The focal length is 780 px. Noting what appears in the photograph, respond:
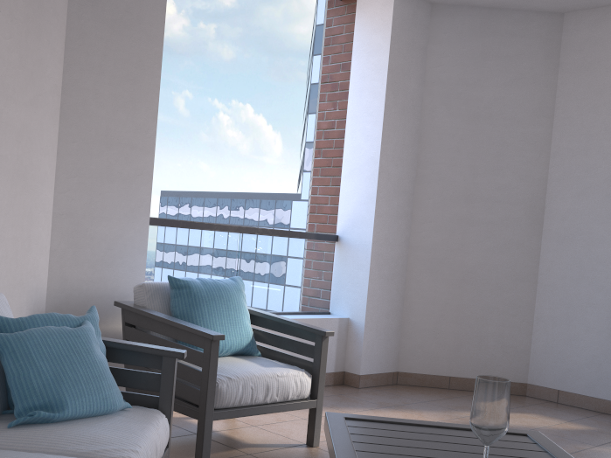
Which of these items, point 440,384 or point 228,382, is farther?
point 440,384

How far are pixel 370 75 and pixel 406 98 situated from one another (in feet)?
1.04

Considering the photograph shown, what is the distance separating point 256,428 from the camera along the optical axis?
4.15 meters

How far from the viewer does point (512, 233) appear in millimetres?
5994

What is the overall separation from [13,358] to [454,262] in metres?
4.19

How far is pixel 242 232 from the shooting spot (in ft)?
17.0

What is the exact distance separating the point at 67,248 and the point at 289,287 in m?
2.03

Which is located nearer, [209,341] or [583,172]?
[209,341]

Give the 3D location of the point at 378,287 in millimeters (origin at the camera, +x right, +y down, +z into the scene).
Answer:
(538, 430, 5736)

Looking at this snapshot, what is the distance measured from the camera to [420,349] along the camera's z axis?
19.6 feet

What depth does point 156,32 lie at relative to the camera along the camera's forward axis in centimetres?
422

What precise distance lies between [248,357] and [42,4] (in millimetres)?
1950

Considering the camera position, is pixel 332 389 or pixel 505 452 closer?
pixel 505 452

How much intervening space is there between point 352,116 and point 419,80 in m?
0.57

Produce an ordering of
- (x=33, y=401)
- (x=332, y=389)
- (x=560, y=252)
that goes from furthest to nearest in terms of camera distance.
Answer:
(x=560, y=252) > (x=332, y=389) > (x=33, y=401)

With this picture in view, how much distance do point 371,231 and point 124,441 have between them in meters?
3.63

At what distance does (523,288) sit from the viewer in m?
5.99

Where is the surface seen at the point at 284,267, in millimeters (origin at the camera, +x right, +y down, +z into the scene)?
(-150, 272, 5507)

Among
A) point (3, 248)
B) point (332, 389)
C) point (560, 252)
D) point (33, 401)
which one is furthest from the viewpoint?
point (560, 252)

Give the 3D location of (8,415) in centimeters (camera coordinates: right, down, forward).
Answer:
(-93, 58, 235)

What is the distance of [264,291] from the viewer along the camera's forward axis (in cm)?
538

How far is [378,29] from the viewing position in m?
5.76

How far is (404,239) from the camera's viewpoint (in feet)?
19.4
